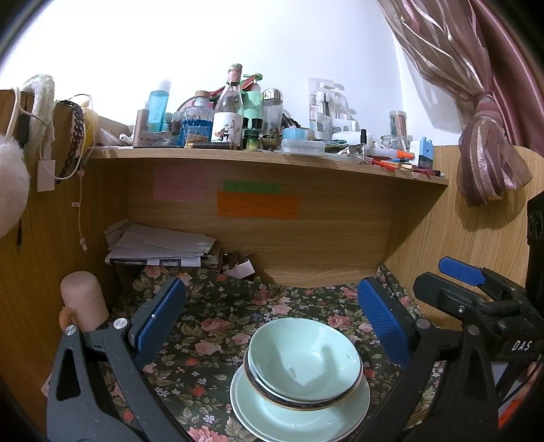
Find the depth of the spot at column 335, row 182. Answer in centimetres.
54.7 cm.
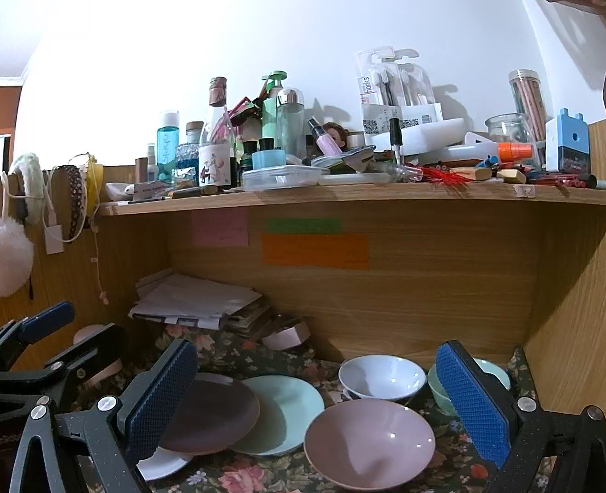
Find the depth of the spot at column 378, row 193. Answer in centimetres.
25.1 cm.
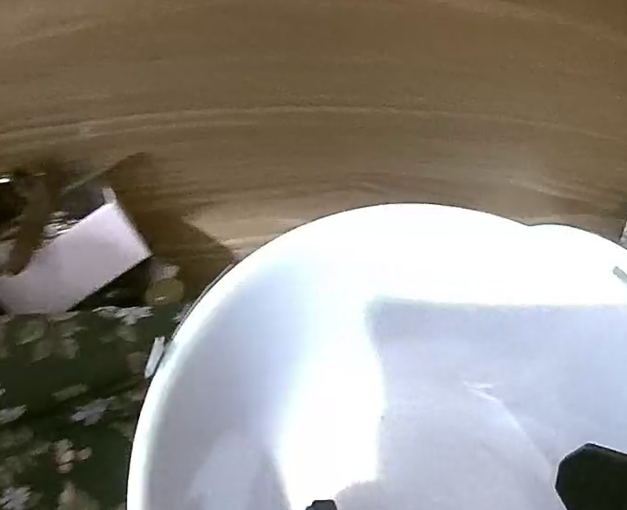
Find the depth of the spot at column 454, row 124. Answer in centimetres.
35.5 cm.
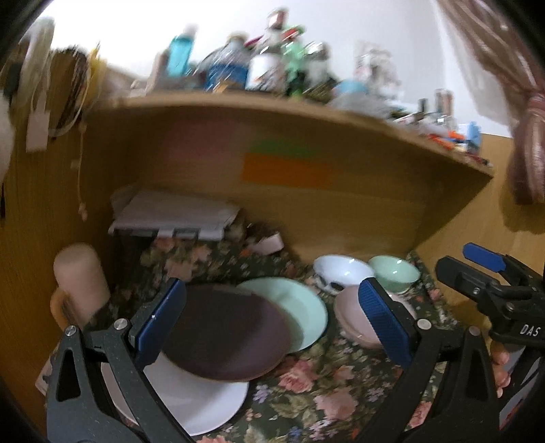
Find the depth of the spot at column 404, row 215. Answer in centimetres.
50.2 cm.
